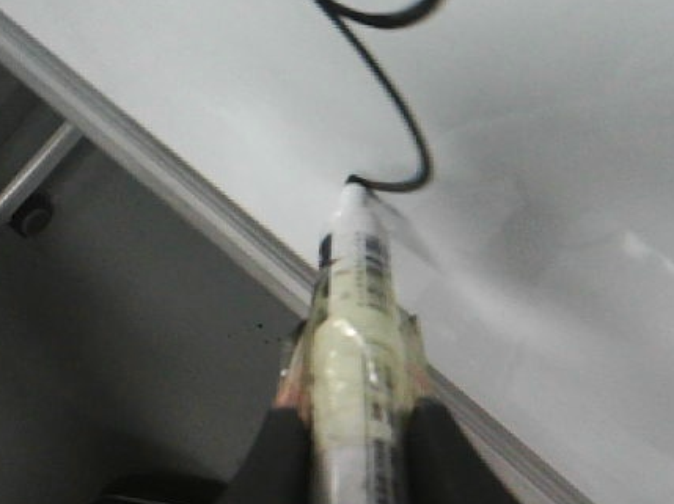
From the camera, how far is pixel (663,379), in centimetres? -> about 14.3 cm
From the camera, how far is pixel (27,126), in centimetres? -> about 119.5 cm
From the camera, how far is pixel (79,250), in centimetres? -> about 116.9 cm
